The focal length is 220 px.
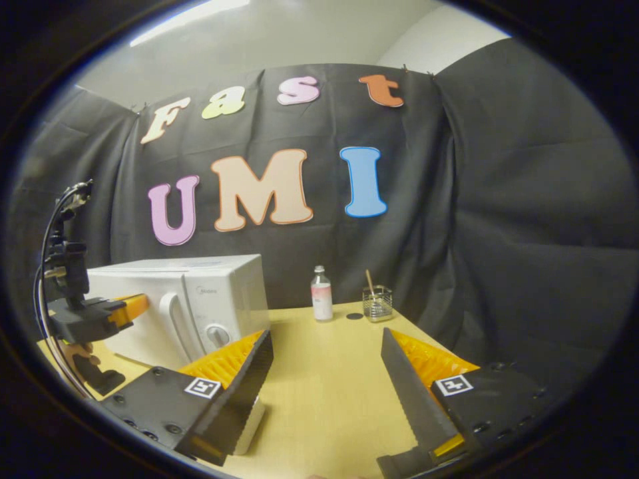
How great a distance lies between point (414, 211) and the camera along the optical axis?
2.469ft

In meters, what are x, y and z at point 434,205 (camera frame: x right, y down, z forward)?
(0.469, -0.159, 0.772)

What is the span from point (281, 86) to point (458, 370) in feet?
3.735

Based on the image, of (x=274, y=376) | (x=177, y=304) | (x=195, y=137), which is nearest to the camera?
(x=177, y=304)

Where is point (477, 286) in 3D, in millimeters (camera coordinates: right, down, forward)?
(657, 218, 691)

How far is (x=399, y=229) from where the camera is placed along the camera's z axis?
0.754 meters

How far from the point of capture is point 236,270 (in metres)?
0.339

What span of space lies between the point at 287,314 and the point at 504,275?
823mm

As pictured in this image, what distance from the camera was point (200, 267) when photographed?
1.110 ft

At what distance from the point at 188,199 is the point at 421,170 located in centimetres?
93.4

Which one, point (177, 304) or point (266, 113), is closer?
point (177, 304)

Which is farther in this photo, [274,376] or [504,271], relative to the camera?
[504,271]

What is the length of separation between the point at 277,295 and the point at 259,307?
290 mm

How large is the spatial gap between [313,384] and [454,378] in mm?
342

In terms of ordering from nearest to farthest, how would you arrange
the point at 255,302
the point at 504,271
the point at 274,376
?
the point at 274,376 < the point at 255,302 < the point at 504,271

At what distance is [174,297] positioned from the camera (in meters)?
0.273

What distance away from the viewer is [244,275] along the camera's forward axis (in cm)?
38.4

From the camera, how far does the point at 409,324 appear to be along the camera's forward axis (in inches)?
20.06

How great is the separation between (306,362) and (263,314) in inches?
7.18

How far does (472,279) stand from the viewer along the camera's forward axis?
719mm

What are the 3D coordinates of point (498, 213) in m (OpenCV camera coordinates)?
(0.658, -0.114, 0.576)

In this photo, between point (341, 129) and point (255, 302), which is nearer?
point (255, 302)

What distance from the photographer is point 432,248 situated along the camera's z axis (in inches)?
30.77
